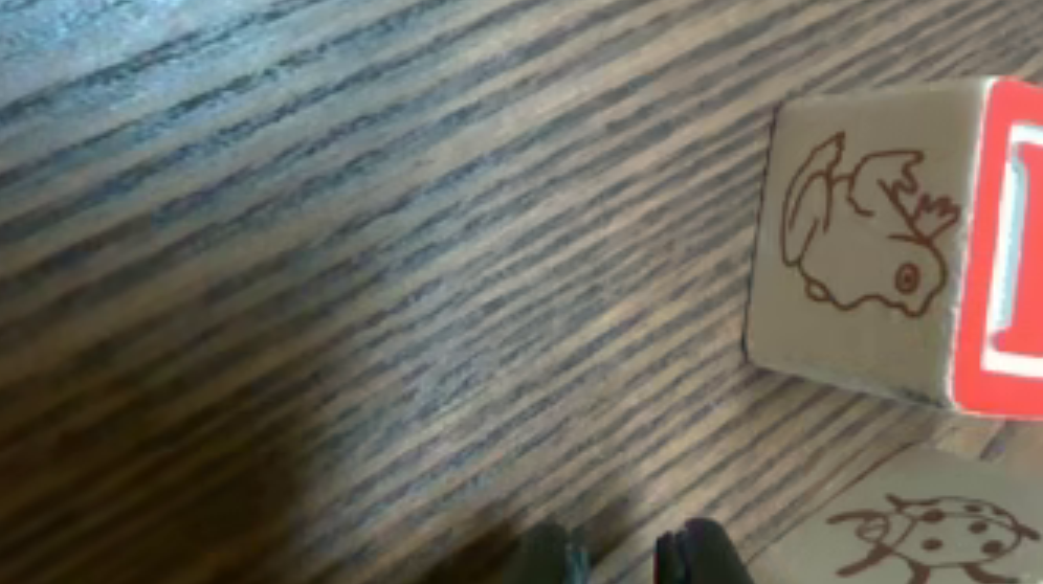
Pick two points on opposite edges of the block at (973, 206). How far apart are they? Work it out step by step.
Real span ~ 2.8 cm
Opposite edges: (951, 405), (988, 81)
Span in the image = sqrt((988 - 951)**2 + (405 - 81)**2) = 326 px
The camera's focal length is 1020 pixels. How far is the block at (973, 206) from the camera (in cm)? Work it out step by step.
Distance = focal length * real span / span in the image = 1020 * 2.8 / 326 = 8.8 cm
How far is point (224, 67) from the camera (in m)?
0.088
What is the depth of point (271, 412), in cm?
9.1
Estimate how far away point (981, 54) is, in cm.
13.1
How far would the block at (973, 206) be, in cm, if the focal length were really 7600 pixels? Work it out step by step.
Distance = focal length * real span / span in the image = 7600 * 2.8 / 326 = 65.3 cm
